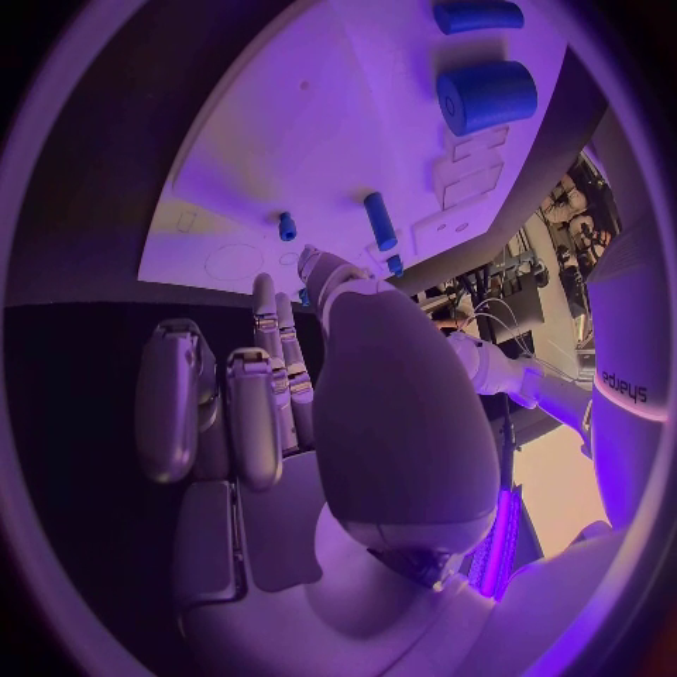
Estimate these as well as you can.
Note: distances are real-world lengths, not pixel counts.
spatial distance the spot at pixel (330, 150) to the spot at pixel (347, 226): 9.0 centimetres.
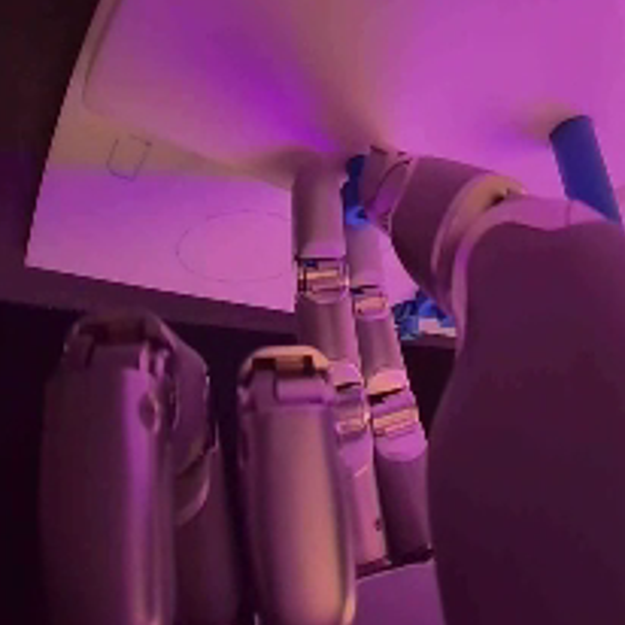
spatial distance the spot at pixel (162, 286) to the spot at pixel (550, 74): 20.1 centimetres.
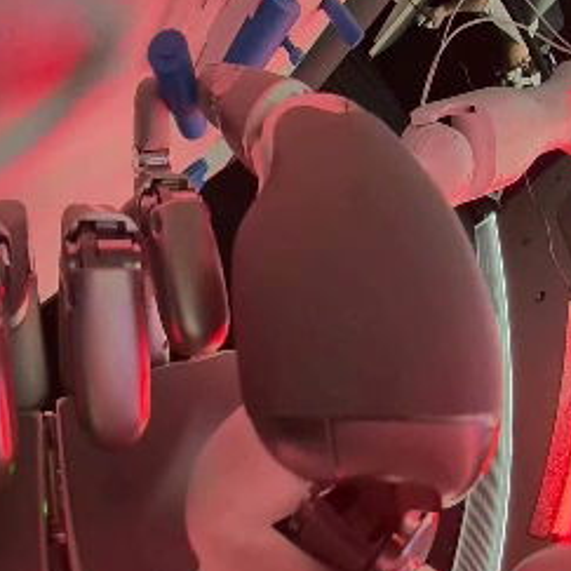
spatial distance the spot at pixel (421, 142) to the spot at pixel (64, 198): 37.6 centimetres.
